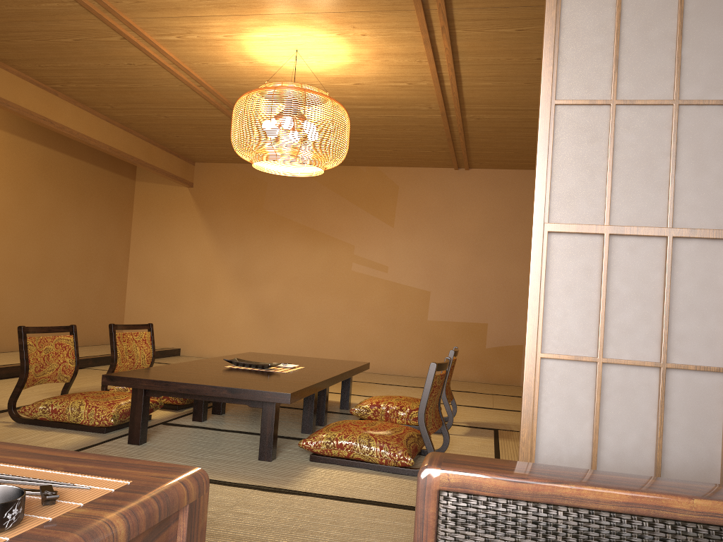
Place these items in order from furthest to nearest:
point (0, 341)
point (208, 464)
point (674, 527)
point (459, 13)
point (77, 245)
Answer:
point (77, 245)
point (0, 341)
point (459, 13)
point (208, 464)
point (674, 527)

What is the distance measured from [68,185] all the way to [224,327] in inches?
95.8

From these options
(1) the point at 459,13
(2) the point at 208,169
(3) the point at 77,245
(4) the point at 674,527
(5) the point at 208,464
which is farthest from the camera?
(2) the point at 208,169

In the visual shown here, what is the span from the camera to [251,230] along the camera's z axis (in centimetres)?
790

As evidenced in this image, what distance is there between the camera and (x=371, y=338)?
7.53 meters

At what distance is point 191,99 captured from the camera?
18.1 ft

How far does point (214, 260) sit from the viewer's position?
798 centimetres

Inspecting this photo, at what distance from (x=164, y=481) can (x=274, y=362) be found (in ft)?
11.3

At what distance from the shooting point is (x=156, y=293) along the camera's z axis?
813cm

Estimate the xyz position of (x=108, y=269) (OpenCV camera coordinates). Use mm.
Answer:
(-3153, -169, 7799)

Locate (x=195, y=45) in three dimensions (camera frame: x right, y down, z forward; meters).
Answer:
(-1.14, -1.64, 4.31)

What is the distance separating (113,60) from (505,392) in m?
4.75

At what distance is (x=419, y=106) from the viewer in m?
5.26

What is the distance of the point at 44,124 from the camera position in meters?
5.42

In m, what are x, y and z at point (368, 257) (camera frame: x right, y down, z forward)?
(0.08, -0.31, 7.58)

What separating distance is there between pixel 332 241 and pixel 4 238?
3.51m

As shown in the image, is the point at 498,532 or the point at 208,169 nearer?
the point at 498,532

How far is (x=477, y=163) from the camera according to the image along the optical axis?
23.3 feet

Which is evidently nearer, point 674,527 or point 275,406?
point 674,527

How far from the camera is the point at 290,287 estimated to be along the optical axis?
776 cm

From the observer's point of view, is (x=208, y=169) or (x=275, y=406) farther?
(x=208, y=169)

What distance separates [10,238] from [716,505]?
261 inches

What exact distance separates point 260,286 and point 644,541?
279 inches
